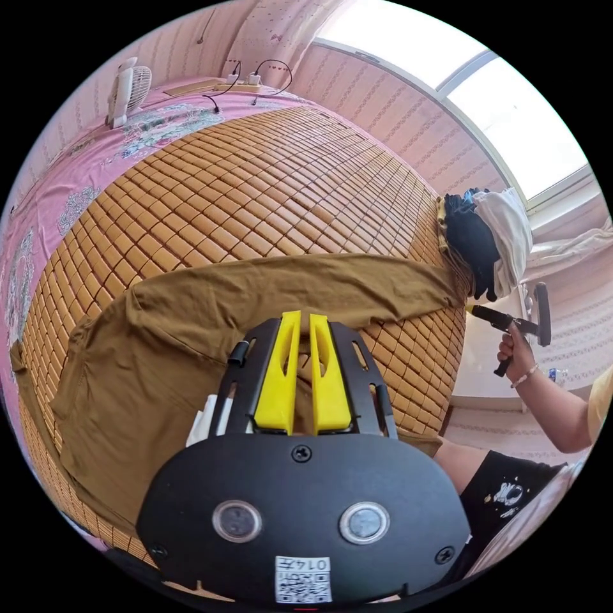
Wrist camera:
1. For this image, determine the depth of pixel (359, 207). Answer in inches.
12.7
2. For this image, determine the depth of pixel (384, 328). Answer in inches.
11.3
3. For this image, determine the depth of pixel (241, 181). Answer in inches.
9.8
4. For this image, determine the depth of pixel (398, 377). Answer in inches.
11.0
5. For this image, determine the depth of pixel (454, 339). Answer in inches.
14.6
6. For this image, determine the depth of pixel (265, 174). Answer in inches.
10.6
